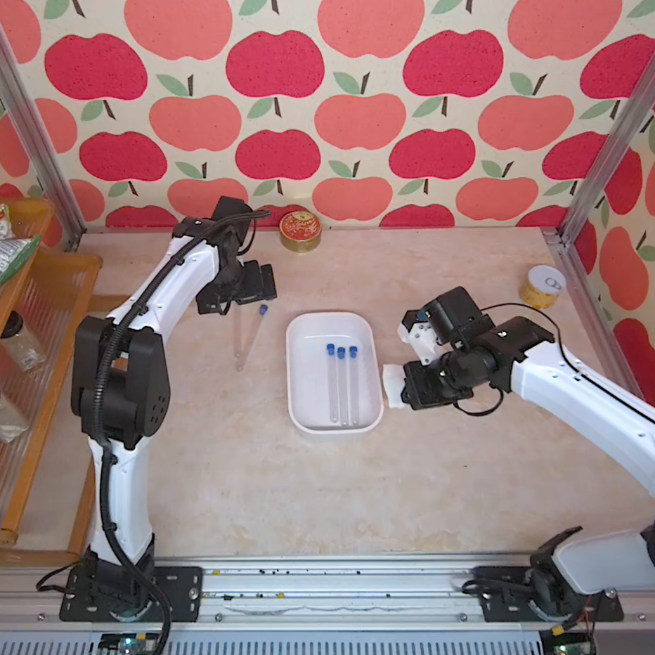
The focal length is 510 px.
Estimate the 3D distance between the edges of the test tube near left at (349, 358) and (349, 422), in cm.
12.2
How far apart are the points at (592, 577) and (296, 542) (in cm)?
40.5
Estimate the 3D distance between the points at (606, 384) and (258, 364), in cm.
61.8
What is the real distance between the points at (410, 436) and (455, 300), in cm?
34.8
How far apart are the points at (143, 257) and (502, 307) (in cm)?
78.4
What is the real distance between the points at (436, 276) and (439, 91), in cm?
38.8
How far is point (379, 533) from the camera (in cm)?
81.1
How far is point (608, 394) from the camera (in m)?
0.51
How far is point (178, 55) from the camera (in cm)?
94.4
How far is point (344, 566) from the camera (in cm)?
79.1
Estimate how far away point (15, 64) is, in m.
0.95
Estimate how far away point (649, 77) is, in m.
0.94
